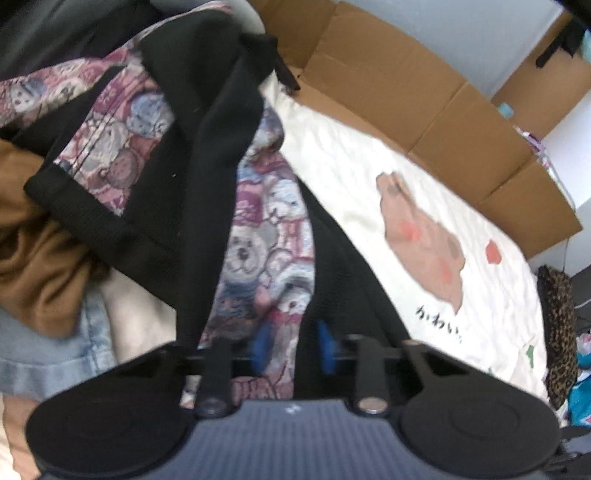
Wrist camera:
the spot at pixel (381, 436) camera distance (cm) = 5
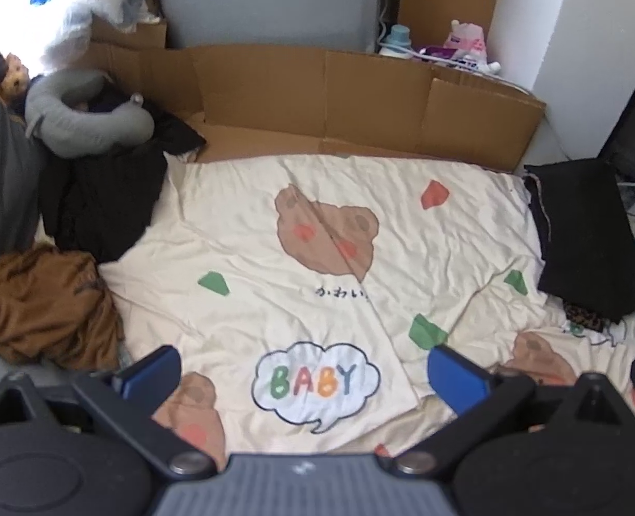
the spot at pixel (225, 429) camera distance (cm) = 48
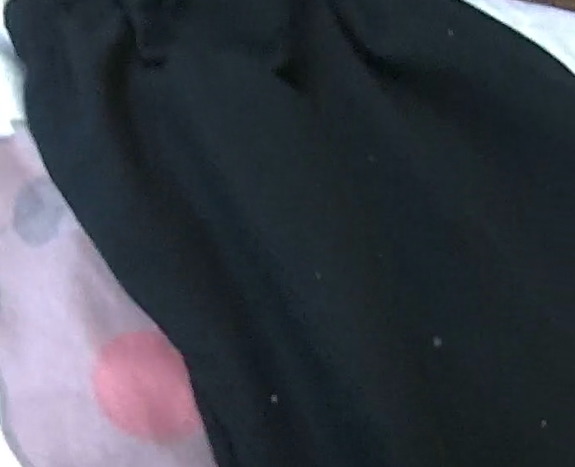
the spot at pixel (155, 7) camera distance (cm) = 22
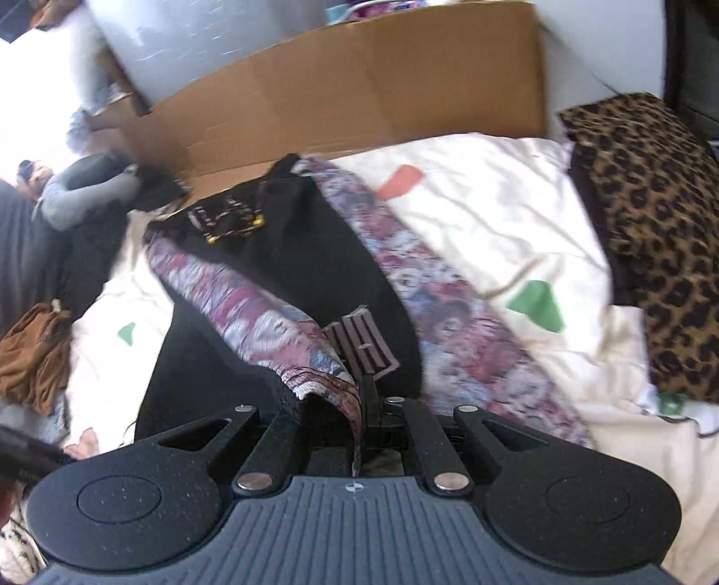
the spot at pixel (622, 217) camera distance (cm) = 20
